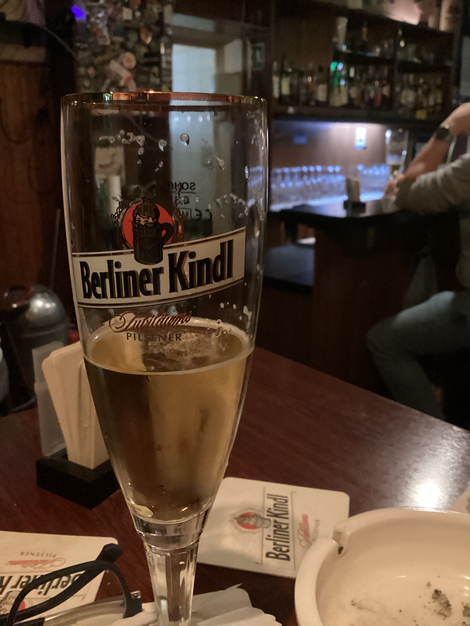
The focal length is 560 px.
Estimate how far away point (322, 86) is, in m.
4.03
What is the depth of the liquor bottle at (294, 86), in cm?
397.1
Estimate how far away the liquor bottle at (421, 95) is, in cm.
444.5
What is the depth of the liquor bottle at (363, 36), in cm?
426.9
